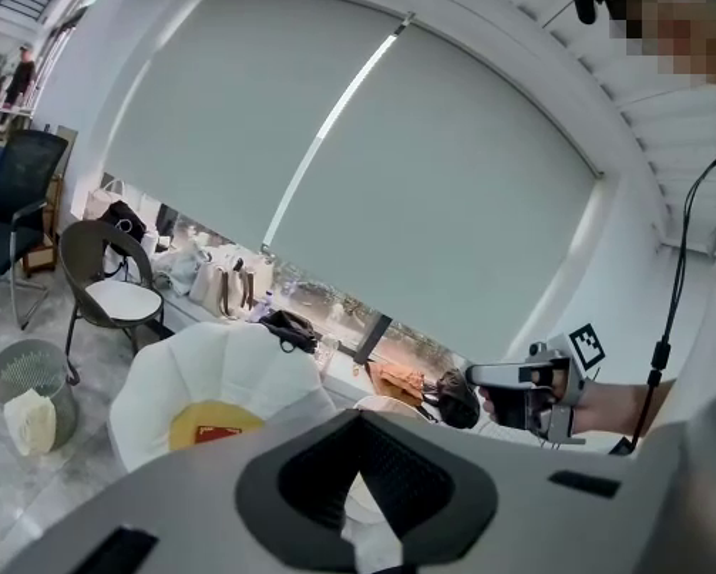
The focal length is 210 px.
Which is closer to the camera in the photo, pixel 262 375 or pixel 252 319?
pixel 262 375

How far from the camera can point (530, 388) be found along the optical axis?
8.05 inches

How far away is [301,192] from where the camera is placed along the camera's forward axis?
1.109m

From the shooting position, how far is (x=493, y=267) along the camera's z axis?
1.210 metres

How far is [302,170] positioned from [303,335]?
869 millimetres

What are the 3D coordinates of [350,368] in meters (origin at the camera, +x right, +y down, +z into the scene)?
(-0.045, 0.507, 1.275)

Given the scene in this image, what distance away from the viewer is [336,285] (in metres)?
1.214

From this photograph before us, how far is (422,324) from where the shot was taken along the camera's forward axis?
126.6 centimetres

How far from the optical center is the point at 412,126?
3.419 feet

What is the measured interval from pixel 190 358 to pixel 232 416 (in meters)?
0.305

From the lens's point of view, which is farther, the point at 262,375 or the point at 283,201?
the point at 283,201

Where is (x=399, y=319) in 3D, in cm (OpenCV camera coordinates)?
(24.8, 19.5, 125.8)

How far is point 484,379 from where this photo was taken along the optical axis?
0.230 meters

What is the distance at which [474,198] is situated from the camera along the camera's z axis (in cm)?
112.9

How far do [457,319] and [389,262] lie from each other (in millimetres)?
571

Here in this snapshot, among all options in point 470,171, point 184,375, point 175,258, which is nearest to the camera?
point 184,375

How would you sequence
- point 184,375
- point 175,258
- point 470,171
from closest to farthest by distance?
point 184,375, point 175,258, point 470,171

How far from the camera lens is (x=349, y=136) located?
3.446 feet

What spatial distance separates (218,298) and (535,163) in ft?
6.842

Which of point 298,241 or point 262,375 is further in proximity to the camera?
point 298,241

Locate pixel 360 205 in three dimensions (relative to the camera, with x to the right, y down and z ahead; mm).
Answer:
(15, -438, 1129)

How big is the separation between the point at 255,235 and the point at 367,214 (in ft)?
2.097

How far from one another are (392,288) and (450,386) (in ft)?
2.379
